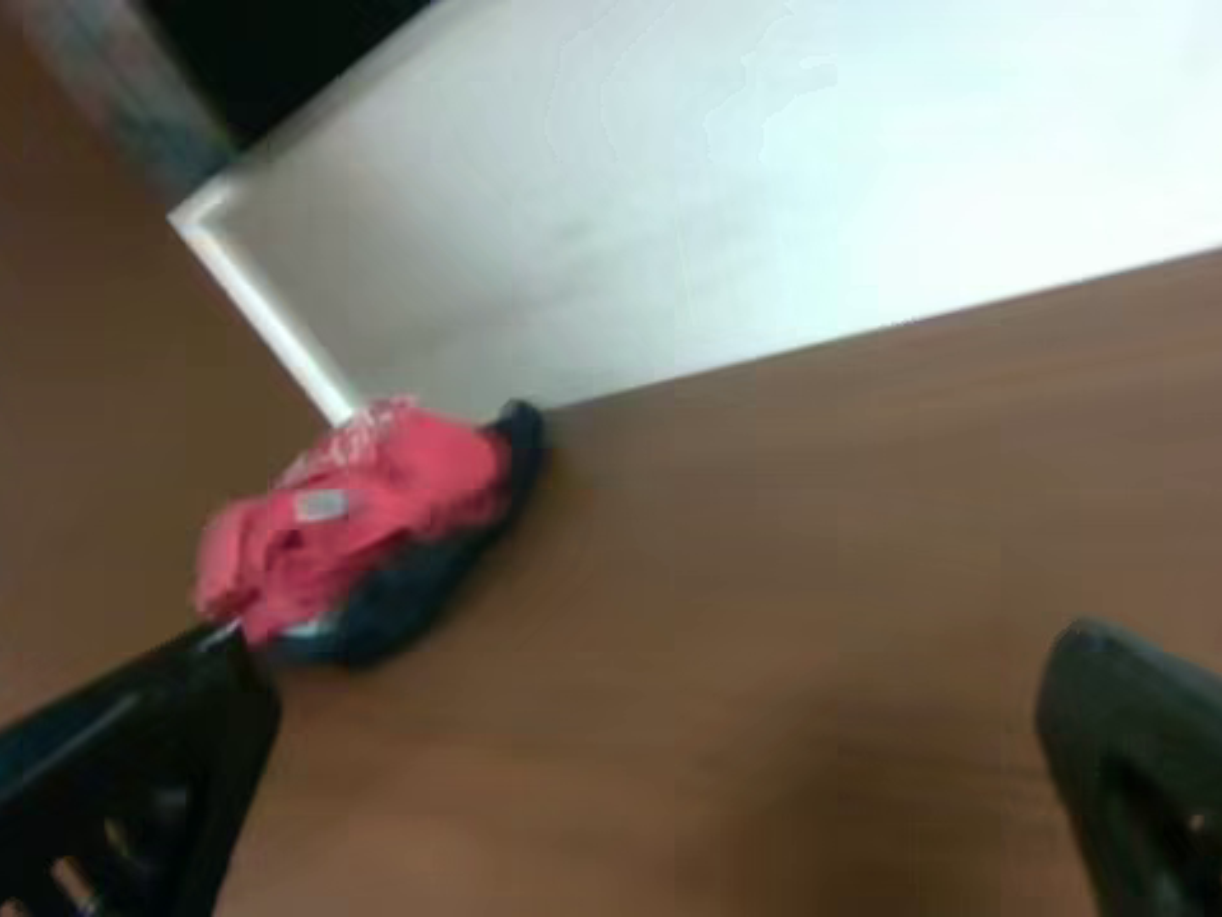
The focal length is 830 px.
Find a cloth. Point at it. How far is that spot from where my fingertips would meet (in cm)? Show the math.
Where the fingertips would meet: at (665, 759), depth ≈ 9.5 cm
Cloth: at (388, 485), depth ≈ 64.0 cm
Forward = object depth − fingertip depth = 64.0 − 9.5 = 54.5 cm
Right of the fingertips ≈ -21.6 cm
Down from the fingertips ≈ -1.2 cm
Distance = √(forward² + right² + down²) = √(54.5² + (-21.6)² + (-1.2)²) = 58.6 cm
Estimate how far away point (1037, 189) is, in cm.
56.8
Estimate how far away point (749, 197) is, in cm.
67.3
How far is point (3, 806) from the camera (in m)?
0.059
